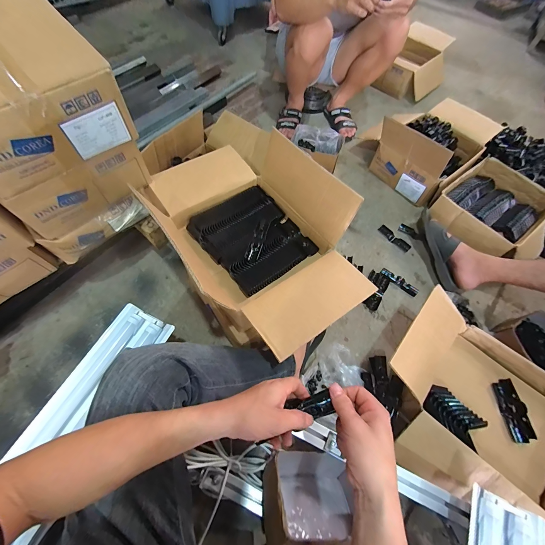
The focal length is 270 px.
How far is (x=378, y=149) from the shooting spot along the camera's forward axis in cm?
107.2

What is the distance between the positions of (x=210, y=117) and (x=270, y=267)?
3.210 feet

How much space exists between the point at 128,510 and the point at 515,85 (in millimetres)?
2562

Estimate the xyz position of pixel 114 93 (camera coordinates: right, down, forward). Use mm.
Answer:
(-279, -316, 475)

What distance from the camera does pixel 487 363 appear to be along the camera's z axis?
71.2 centimetres

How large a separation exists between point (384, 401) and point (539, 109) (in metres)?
1.954

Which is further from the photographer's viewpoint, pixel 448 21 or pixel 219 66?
pixel 448 21

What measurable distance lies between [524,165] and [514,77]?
1.051 metres

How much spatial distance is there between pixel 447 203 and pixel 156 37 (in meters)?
1.808

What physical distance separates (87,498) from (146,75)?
1.623 meters

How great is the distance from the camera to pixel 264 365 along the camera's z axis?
1.869ft

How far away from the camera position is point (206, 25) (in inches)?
65.03

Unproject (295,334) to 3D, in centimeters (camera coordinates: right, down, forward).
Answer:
(4.3, 11.7, 50.6)

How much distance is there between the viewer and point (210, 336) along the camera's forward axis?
2.564 feet

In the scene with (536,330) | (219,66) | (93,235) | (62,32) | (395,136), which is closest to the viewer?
(62,32)

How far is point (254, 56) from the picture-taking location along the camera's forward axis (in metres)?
1.567

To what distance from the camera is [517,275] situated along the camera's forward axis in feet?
2.643

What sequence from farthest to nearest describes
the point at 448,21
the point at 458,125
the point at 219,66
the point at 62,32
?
the point at 448,21
the point at 219,66
the point at 458,125
the point at 62,32

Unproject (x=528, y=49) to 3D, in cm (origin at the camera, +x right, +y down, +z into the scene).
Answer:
(175.3, -152.8, 184.0)

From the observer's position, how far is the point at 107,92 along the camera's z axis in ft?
1.529

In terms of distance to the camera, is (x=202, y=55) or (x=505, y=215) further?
(x=202, y=55)

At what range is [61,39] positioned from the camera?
485 millimetres

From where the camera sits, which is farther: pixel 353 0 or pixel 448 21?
pixel 448 21
